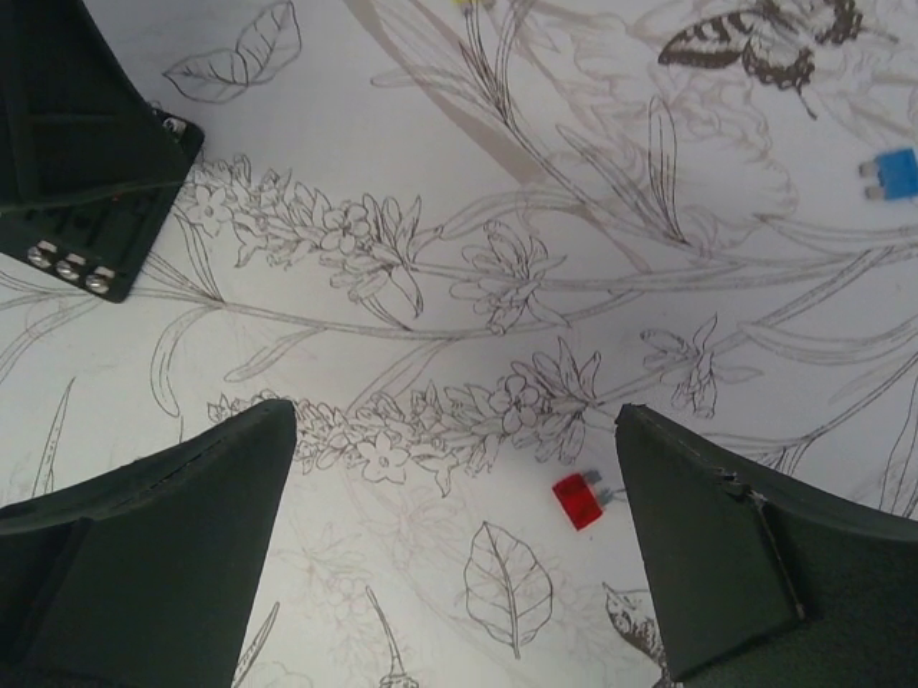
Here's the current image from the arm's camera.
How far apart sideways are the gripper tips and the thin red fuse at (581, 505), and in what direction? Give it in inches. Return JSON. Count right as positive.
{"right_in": 2.0}
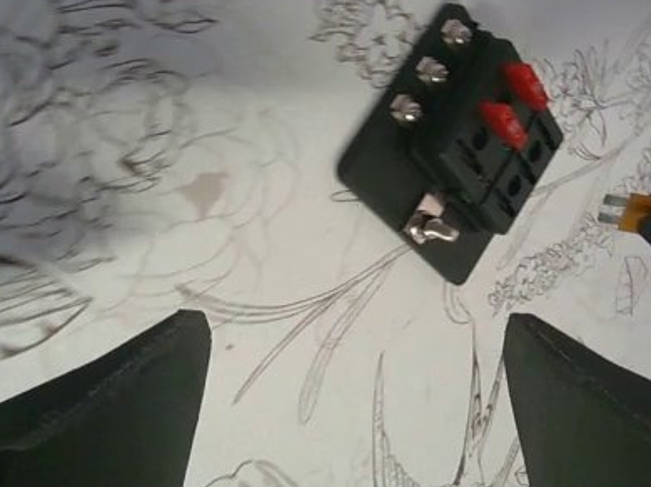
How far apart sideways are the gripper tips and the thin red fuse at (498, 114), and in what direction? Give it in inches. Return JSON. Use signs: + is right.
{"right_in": 2.0}
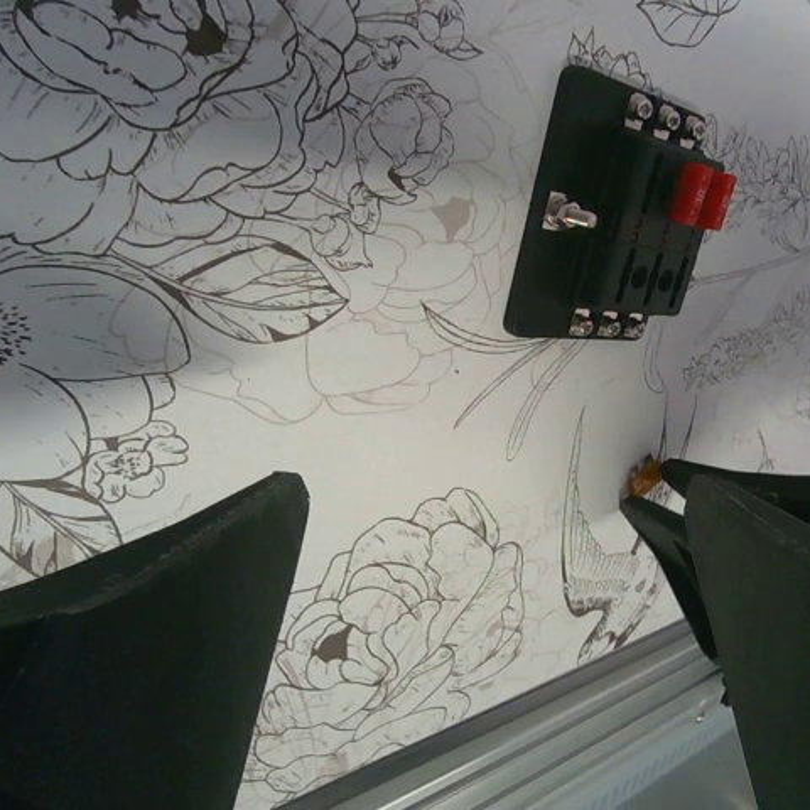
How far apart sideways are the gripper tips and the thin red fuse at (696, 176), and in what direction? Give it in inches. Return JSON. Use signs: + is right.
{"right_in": 2.7}
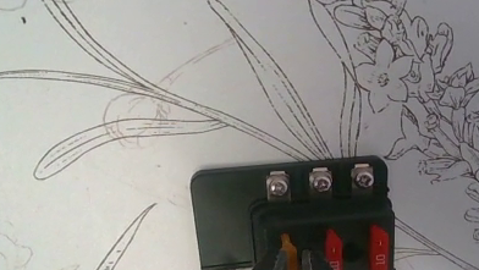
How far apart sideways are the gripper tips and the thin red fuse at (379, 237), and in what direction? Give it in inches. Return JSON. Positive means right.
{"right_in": 1.3}
